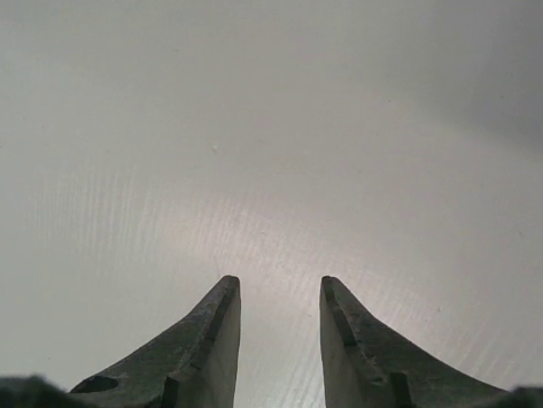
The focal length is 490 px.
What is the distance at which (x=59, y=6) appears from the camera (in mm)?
262

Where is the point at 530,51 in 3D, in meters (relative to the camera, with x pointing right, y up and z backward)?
(0.087, 0.051, -0.165)

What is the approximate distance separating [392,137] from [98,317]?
0.724ft

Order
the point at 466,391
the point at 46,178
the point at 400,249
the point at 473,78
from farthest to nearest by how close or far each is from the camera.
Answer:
the point at 46,178, the point at 400,249, the point at 473,78, the point at 466,391

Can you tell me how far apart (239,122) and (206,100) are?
2.0cm

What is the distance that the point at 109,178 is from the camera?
276 millimetres

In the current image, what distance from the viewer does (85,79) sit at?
0.27m

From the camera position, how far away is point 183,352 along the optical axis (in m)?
0.09

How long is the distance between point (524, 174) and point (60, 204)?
0.831ft

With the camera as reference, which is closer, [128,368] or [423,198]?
[128,368]

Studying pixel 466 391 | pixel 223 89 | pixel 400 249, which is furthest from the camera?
pixel 223 89

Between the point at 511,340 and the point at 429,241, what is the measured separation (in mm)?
51

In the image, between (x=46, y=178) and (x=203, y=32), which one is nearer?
(x=203, y=32)

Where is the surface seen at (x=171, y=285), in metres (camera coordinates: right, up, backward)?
(-0.055, -0.045, -0.274)

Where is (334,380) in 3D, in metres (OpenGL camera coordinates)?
(0.013, -0.037, -0.100)

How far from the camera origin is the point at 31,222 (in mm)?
321

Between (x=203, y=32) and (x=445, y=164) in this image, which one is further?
(x=203, y=32)

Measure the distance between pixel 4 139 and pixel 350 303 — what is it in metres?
0.28

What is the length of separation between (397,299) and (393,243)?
1.02 inches

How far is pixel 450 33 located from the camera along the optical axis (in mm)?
176

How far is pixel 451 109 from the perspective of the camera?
0.597ft

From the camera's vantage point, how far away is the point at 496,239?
0.18 m

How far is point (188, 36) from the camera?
22.9 cm
